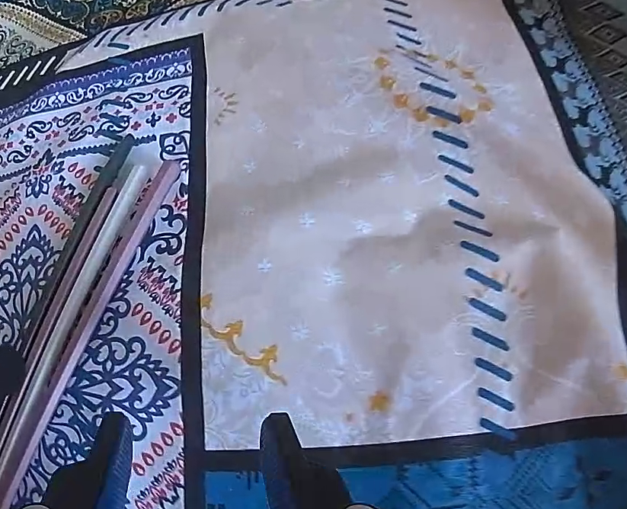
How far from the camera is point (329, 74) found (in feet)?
0.656

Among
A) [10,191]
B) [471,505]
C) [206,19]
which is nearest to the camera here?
[471,505]

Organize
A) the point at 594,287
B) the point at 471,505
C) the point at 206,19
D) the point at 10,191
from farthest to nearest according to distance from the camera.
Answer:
the point at 206,19 > the point at 10,191 > the point at 594,287 > the point at 471,505

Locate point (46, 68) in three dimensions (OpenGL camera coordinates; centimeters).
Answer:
(-14.8, 11.6, -22.9)

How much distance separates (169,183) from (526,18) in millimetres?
207

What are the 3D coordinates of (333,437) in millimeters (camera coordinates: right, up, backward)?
(8, -58, -144)

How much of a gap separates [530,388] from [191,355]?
11.9 cm

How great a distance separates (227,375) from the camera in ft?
0.500

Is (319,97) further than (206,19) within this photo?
No

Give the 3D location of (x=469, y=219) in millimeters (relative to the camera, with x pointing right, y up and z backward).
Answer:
(59, 14, -170)

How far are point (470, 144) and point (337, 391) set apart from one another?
0.362 ft

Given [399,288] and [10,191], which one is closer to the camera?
[399,288]

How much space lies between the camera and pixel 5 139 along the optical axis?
20.6 centimetres

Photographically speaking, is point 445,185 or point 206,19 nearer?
point 445,185

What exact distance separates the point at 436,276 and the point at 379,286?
0.021m

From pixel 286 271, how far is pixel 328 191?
0.036 m

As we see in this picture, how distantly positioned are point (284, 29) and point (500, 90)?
0.344ft

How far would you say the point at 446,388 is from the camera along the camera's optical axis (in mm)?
148

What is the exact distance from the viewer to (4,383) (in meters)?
0.139

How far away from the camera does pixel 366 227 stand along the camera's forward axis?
17.1cm

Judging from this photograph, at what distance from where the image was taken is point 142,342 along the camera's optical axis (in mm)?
157

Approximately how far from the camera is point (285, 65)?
0.204 metres

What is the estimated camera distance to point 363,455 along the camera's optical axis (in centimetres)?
14.2
